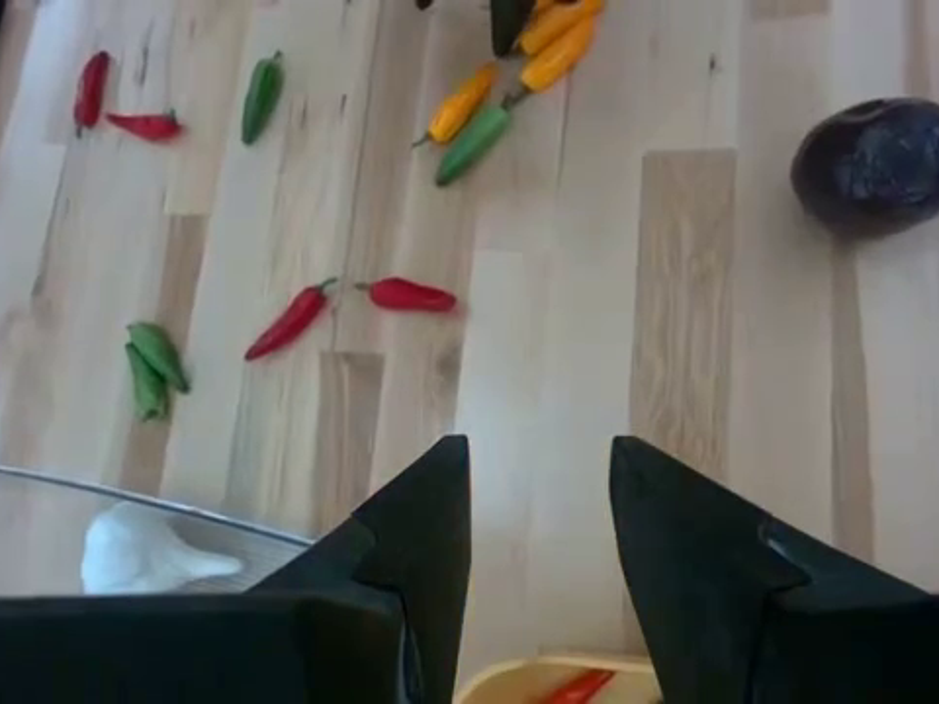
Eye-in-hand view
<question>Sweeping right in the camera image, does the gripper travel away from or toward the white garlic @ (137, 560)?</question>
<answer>Away from</answer>
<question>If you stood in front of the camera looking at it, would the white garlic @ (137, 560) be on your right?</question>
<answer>Yes</answer>
